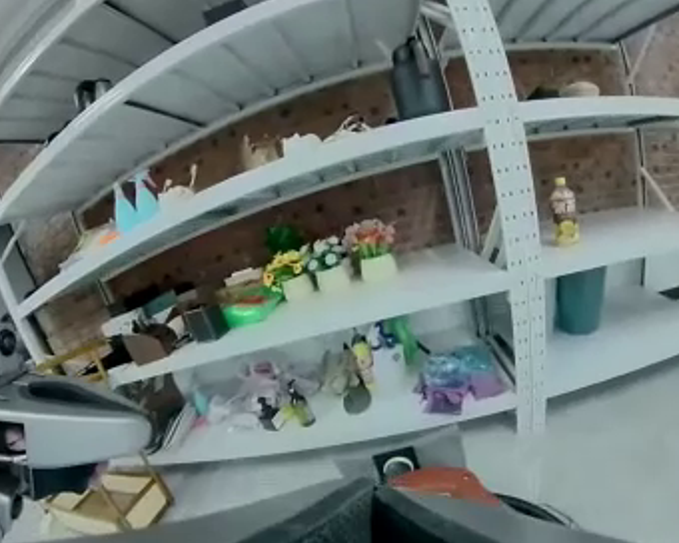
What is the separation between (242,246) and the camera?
5.030ft

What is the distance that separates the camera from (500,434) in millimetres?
878

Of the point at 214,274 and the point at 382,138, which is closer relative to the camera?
the point at 382,138

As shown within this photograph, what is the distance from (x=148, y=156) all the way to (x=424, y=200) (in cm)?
134.6

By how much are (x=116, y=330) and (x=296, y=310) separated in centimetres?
108.7

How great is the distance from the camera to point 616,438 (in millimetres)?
650

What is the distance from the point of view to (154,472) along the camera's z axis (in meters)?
1.026

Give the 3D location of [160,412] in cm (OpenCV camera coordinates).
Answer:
(-89.2, 64.2, 127.2)

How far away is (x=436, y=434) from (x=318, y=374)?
2.952ft

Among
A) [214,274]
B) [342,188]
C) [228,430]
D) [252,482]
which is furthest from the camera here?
[214,274]

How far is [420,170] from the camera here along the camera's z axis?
133.8 centimetres

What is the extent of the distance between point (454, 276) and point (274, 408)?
0.833 m

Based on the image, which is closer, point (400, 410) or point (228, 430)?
point (400, 410)

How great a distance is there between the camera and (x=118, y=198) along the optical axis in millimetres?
940

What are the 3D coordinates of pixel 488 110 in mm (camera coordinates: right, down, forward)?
(344, -404, 665)

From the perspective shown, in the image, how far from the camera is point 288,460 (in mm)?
1111

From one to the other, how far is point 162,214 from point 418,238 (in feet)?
3.425

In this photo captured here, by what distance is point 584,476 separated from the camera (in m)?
0.588

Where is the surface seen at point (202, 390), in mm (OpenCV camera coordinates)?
(-679, 550, 1343)

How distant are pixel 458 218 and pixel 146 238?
1.172 meters

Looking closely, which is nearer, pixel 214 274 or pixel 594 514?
pixel 594 514

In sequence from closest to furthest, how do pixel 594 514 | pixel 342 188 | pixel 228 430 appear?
1. pixel 594 514
2. pixel 228 430
3. pixel 342 188

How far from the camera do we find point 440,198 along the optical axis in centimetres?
135.4
